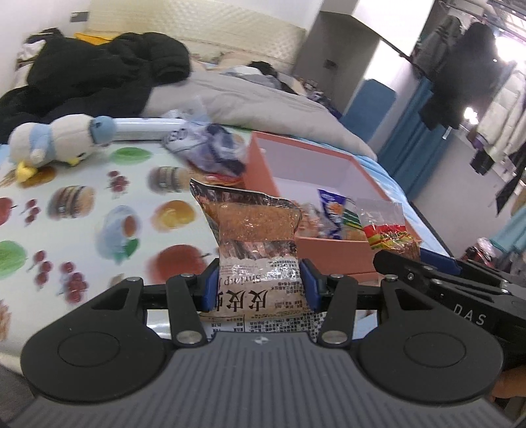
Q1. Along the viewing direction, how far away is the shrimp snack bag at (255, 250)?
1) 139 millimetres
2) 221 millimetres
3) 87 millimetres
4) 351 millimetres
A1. 1) 139 millimetres

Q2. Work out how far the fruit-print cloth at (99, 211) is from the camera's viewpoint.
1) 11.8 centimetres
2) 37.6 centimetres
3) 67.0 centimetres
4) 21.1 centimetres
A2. 2) 37.6 centimetres

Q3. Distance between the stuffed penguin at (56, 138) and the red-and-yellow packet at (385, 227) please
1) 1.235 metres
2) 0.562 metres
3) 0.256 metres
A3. 2) 0.562 metres

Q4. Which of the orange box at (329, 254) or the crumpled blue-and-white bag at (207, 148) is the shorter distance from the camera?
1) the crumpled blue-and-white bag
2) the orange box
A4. 2) the orange box

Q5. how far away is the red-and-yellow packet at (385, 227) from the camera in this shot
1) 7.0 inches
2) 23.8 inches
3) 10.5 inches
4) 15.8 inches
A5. 1) 7.0 inches

